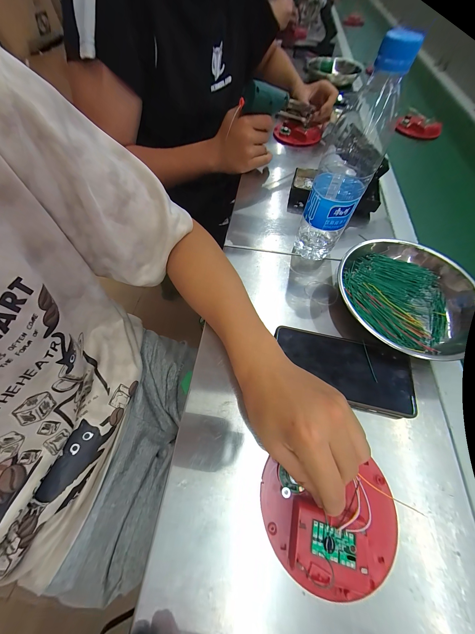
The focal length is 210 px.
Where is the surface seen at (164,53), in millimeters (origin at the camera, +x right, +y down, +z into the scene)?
(-140, -504, 408)

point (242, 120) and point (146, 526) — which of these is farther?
point (242, 120)

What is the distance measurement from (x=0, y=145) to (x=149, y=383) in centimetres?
31.9

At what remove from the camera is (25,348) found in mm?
187

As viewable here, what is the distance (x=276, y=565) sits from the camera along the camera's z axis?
12.12 inches

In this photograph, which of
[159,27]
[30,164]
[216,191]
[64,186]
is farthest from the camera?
[216,191]

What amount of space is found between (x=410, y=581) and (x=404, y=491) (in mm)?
64

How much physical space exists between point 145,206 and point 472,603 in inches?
19.21

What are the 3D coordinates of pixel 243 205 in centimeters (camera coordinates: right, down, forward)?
(1.6, -32.7, 62.4)

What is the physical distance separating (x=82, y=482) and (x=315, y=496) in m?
0.27

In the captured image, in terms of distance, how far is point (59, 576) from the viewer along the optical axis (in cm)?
25.7

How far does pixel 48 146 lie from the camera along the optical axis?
16.1 centimetres

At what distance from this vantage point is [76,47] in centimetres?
35.9

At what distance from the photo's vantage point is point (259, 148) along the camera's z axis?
451 mm

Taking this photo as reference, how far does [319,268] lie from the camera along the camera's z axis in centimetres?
37.1

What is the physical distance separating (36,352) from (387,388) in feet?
1.20

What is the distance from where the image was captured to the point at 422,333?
11.50 inches

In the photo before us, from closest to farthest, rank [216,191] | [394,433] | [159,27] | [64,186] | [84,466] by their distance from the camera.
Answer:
[64,186], [394,433], [84,466], [159,27], [216,191]

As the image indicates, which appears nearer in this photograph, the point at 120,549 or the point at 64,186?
the point at 64,186

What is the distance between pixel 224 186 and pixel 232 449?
26.06 inches

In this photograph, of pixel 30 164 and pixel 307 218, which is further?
pixel 307 218

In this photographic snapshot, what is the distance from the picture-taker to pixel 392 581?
0.607ft

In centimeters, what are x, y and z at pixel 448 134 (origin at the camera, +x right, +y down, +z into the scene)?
(64.2, -55.6, 64.8)
